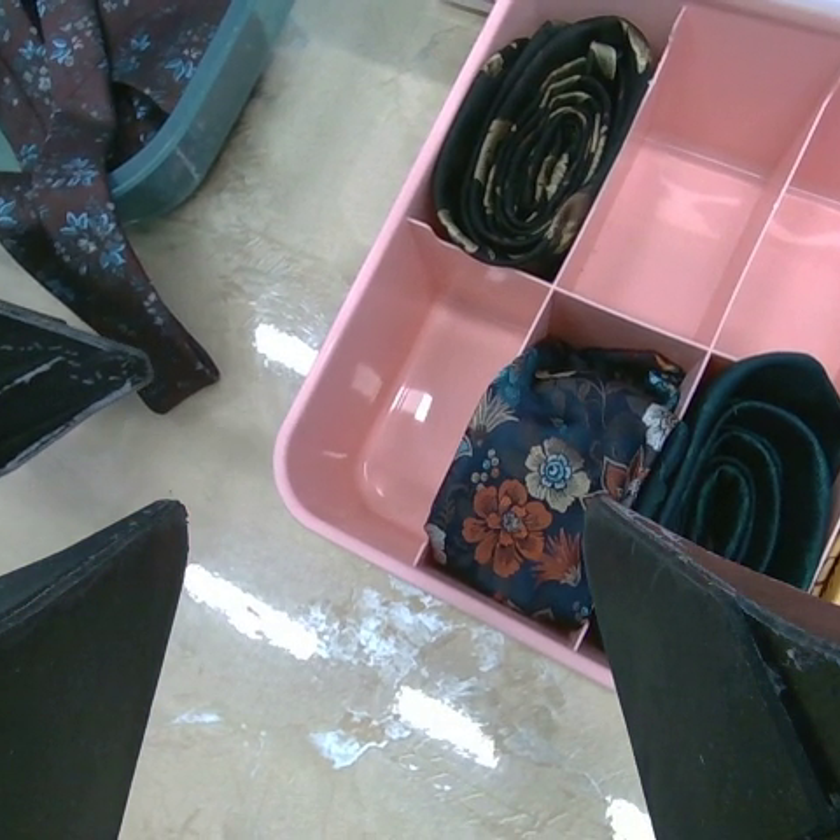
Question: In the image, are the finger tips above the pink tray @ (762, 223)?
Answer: No

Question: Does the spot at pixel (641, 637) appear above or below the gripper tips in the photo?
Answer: Below

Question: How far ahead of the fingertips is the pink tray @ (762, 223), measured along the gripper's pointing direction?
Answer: 13.9 cm

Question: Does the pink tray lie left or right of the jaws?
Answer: Right

